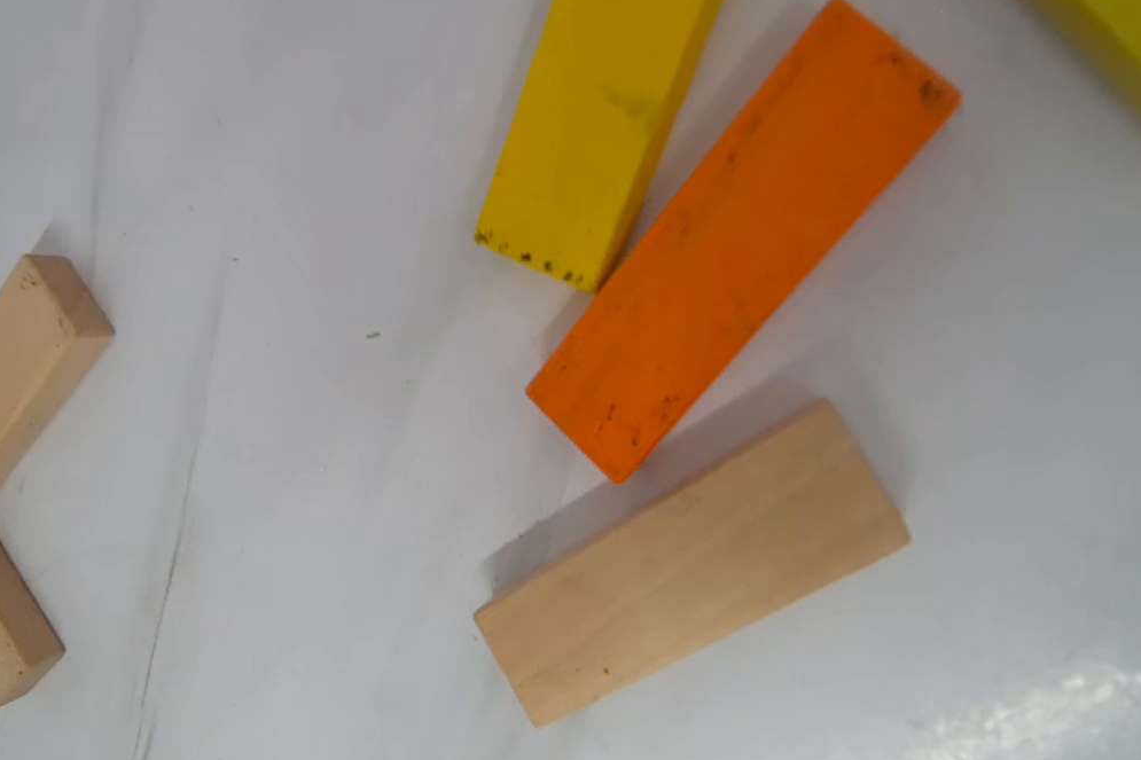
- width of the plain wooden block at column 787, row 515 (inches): 1.2
